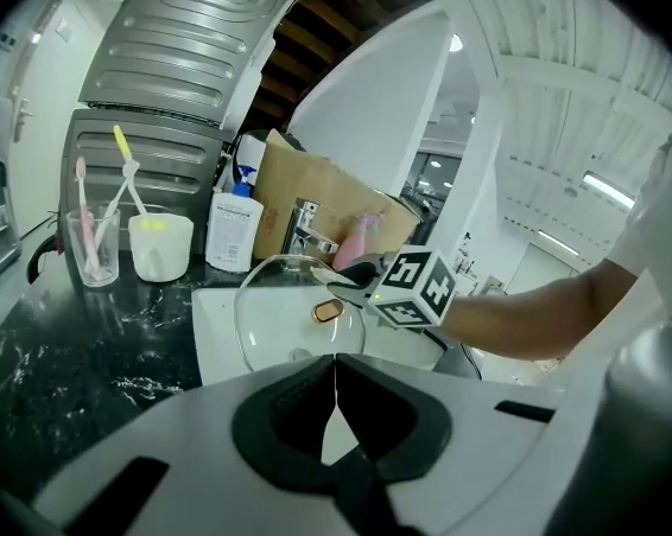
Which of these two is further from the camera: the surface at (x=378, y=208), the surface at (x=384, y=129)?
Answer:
The farther one is the surface at (x=384, y=129).
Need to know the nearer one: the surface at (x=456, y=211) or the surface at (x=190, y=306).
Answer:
The surface at (x=190, y=306) is nearer the lens.
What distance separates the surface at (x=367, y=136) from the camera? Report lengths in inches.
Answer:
That's 40.5 inches.
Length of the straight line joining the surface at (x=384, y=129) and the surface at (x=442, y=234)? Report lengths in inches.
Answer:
~39.9 inches
